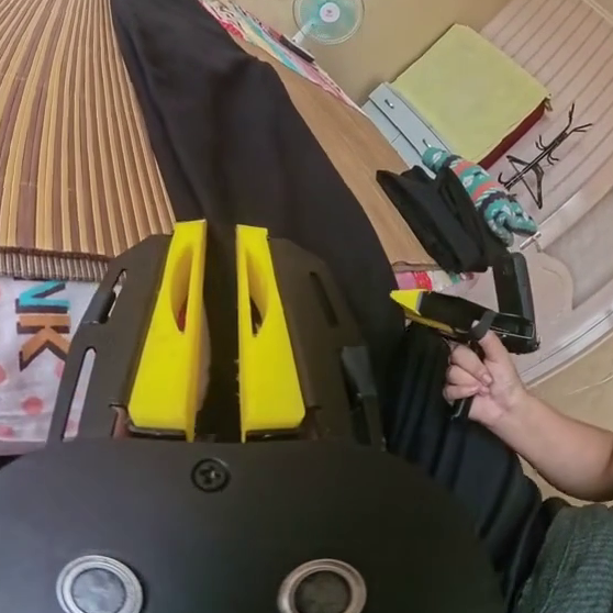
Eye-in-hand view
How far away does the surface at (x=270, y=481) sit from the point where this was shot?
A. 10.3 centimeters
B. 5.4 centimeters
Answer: B
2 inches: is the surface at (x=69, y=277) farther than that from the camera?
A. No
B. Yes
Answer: B
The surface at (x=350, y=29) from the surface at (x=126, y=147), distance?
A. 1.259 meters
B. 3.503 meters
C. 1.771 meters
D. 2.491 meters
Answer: C
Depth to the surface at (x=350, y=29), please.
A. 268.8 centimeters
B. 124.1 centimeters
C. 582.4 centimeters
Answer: B
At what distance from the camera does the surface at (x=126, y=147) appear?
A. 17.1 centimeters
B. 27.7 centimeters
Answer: A
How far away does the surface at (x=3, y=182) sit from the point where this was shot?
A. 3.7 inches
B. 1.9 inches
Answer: A
